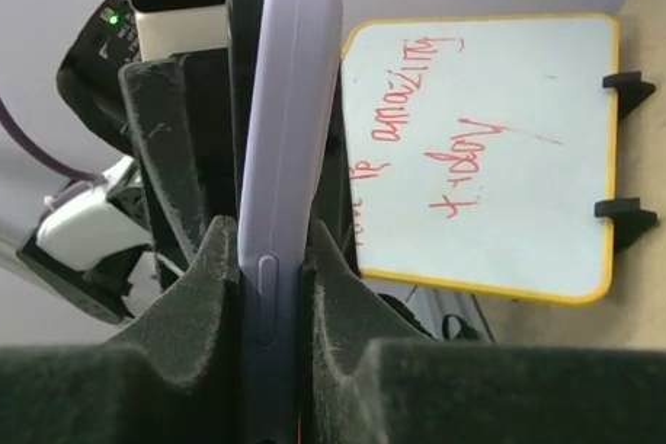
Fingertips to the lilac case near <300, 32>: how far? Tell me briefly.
The gap from the gripper tips to the lilac case near <300, 32> is around 2.4 inches.
